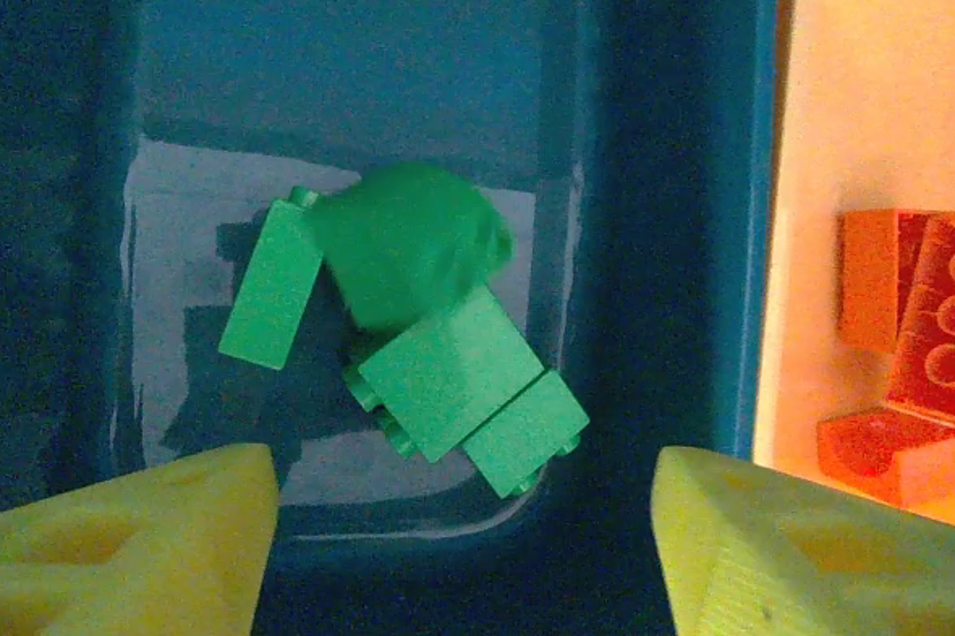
Q: If the green brick near column 445, row 373 were moved to the other side of the red-orange lego near column 895, row 457, which way would it travel in the picture, left or right?
A. right B. left
A: A. right
Q: Turned a quarter turn clockwise, would the green brick near column 445, row 373 sit above the red-orange lego near column 895, row 457 in the picture?
A. no B. yes
A: B. yes
